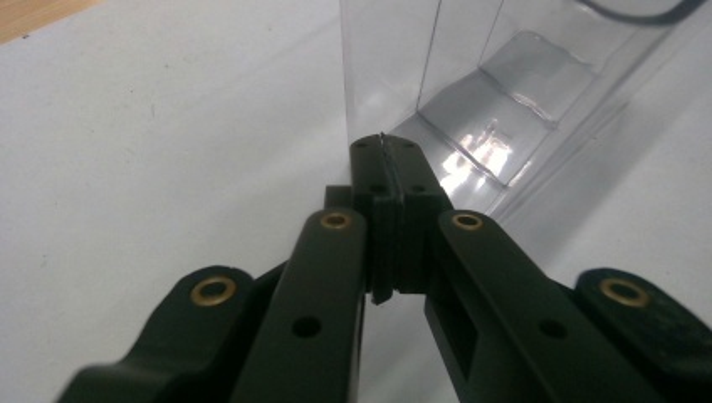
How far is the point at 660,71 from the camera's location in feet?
0.57

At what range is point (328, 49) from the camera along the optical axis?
18.2 cm

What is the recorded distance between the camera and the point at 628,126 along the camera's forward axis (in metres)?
0.16

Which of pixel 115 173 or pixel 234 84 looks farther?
pixel 234 84

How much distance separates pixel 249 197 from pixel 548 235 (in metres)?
0.12

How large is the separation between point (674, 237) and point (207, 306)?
0.17 m

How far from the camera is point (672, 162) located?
15.2cm

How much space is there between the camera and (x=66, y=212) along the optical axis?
0.14 meters

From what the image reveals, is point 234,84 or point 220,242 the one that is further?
point 234,84

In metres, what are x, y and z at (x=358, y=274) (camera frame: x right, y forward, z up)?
(0.000, 0.066, -0.013)

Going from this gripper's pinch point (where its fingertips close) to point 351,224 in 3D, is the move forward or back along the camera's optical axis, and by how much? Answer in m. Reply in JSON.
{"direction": "back", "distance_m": 0.027}

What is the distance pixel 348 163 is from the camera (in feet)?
0.50

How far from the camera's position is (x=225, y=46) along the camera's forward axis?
0.602ft

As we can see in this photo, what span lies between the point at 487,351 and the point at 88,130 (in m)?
0.18

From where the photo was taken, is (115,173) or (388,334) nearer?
(388,334)

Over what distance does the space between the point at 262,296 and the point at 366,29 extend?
0.16 meters

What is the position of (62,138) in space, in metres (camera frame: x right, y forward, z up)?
(-0.129, 0.159, 0.028)

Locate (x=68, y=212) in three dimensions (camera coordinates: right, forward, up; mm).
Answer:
(-114, 143, -4)

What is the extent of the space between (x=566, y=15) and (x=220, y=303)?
226mm

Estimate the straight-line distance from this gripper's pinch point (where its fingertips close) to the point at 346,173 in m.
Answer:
0.04

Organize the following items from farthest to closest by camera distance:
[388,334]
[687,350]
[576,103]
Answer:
[576,103] → [388,334] → [687,350]

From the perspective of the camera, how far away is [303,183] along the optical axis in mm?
149

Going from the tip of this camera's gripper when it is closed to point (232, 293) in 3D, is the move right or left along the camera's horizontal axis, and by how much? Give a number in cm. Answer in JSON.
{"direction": "left", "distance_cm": 2.6}

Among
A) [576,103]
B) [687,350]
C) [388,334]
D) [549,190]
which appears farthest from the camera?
[576,103]

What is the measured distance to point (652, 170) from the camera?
0.15 meters

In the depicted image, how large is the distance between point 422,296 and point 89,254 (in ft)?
0.41

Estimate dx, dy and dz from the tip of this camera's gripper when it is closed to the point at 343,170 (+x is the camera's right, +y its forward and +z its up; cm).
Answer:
(-1.0, 4.4, 0.8)
